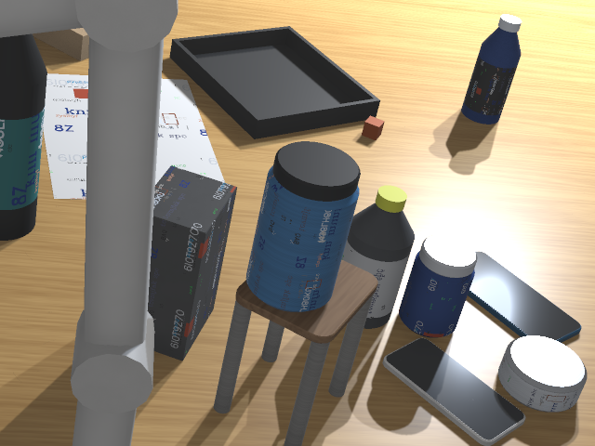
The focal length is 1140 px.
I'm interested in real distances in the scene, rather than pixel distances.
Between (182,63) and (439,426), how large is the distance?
2.362ft

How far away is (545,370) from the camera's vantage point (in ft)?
3.785

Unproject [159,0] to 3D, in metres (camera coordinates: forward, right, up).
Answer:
(0.640, -0.078, 0.125)

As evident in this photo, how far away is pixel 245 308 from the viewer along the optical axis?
992mm

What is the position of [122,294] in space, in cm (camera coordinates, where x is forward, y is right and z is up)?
(77.0, -11.9, -4.8)

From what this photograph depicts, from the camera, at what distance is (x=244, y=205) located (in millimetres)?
1357

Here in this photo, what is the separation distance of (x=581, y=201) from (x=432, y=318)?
42.2cm

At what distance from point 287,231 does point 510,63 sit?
0.772 m

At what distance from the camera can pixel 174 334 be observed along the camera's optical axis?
1.095m

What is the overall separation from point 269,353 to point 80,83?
0.570 meters

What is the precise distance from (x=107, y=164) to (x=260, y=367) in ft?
1.503

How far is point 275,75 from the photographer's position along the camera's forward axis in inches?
64.73

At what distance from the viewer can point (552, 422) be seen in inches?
45.06

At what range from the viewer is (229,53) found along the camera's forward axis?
167.4 centimetres

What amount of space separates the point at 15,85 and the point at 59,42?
0.488 metres

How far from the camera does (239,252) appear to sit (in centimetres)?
127.7

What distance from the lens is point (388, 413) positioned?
43.58 inches

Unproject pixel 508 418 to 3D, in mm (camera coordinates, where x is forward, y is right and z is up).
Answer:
(1123, 206, -192)
